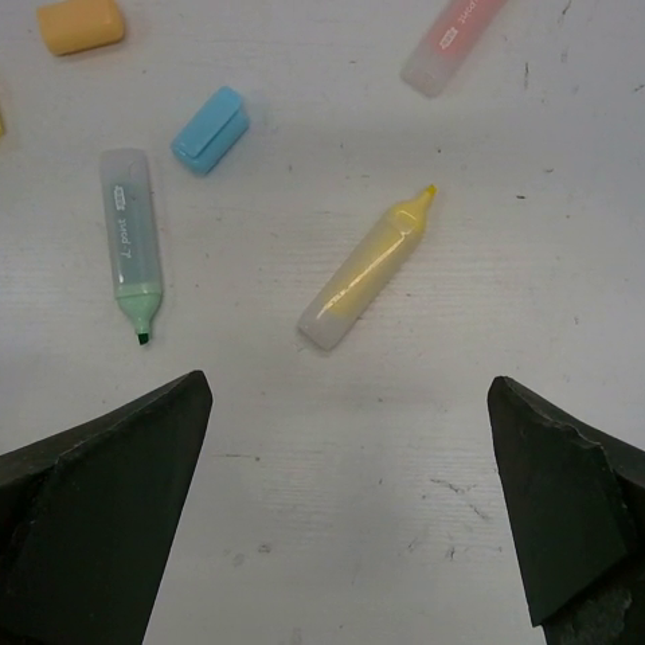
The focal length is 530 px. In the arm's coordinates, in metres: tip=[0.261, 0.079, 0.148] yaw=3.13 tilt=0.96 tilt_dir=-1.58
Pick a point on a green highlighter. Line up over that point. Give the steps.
Green highlighter: at (132, 231)
Going straight down, the gripper lands at: (360, 379)
Gap right in the image: about -0.119 m
Gap up in the image: about 0.077 m
Image right, in the arm's axes = (cos(yaw), sin(yaw)) = (cos(3.13), sin(3.13)) = (-1.000, 0.012)
Image up, in the arm's axes = (-sin(yaw), cos(yaw)) = (-0.012, -1.000)
Move = gap right * image right + gap up * image up = -0.119 * (-1.000, 0.012) + 0.077 * (-0.012, -1.000) = (0.118, -0.078) m
Target = tip + move = (0.261, 0.079) + (0.118, -0.078) = (0.379, 0.001) m
Distance to move = sqrt(0.118^2 + (-0.078)^2) = 0.141 m
Already lined up (within 0.02 m)? 0.141 >= 0.02, so no
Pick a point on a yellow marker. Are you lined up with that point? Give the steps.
Yellow marker: at (374, 262)
Going straight down, the gripper lands at: (360, 379)
Gap right in the image: about 0.007 m
Gap up in the image: about 0.061 m
Image right, in the arm's axes = (cos(yaw), sin(yaw)) = (cos(3.13), sin(3.13)) = (-1.000, 0.012)
Image up, in the arm's axes = (-sin(yaw), cos(yaw)) = (-0.012, -1.000)
Move = gap right * image right + gap up * image up = 0.007 * (-1.000, 0.012) + 0.061 * (-0.012, -1.000) = (-0.008, -0.061) m
Target = tip + move = (0.261, 0.079) + (-0.008, -0.061) = (0.253, 0.018) m
Distance to move = sqrt((-0.008)^2 + (-0.061)^2) = 0.062 m
Lined up (within 0.02 m)? 0.062 >= 0.02, so no
